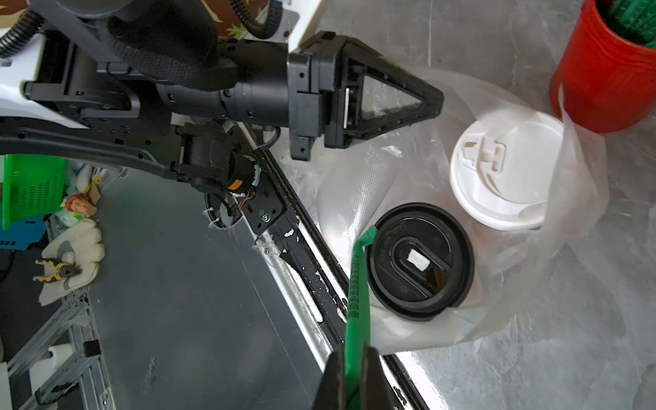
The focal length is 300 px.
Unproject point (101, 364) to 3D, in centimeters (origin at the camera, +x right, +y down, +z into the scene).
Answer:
(-46.0, 30.2, 64.9)

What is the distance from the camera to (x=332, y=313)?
455 millimetres

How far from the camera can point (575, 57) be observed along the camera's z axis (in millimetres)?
280

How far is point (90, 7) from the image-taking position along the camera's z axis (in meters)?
0.145

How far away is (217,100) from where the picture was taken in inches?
8.68

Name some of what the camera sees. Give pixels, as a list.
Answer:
- black-lid cup (420, 260)
- bag (581, 188)
- straw (359, 283)

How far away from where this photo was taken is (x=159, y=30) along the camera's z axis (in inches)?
6.27

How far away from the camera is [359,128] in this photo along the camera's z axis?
0.227 m

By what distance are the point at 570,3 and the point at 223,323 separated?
67.5 centimetres

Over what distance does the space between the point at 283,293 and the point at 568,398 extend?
378 mm

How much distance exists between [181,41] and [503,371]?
432 millimetres

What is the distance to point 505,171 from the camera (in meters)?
0.217

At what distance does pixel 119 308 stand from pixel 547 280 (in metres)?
0.761

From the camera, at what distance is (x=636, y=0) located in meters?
0.250

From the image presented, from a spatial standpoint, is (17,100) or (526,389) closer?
(17,100)

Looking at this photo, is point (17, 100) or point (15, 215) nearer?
point (17, 100)

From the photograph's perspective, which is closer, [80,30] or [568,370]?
[80,30]

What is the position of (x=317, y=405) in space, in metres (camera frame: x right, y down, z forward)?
(-0.002, 0.045, 0.075)
